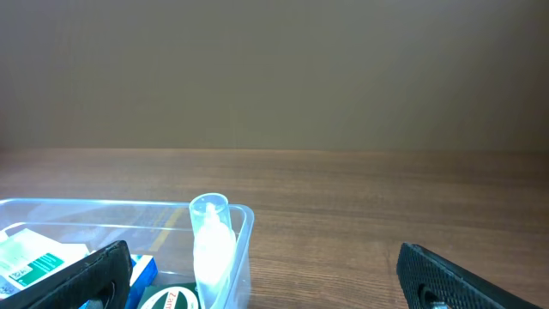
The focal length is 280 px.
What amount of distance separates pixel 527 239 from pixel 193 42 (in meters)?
0.627

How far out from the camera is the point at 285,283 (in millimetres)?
312

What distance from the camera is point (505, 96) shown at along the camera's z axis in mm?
507

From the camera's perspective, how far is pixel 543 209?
39.5 cm

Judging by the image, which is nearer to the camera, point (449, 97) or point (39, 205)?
point (39, 205)

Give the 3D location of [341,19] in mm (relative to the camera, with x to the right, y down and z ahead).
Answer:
(125, -241, 497)

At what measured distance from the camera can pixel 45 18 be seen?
601 mm

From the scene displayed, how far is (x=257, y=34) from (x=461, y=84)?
0.392 m

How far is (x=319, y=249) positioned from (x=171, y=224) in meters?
0.184

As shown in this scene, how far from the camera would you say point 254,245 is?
0.373 m

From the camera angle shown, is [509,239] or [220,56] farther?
[220,56]

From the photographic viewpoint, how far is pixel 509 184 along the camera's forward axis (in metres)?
0.457

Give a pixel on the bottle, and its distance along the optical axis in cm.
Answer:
[210,249], 21.3 cm

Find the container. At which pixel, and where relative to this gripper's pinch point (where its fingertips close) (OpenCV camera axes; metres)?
(103,204), offset (-0.186, 0.022, 0.210)

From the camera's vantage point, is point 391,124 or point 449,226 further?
point 391,124

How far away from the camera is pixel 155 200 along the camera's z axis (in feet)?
1.604

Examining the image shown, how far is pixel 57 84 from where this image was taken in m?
0.675

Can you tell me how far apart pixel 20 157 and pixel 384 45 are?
915 mm

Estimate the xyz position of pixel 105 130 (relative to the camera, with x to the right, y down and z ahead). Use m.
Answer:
(-0.431, -0.058, 0.714)
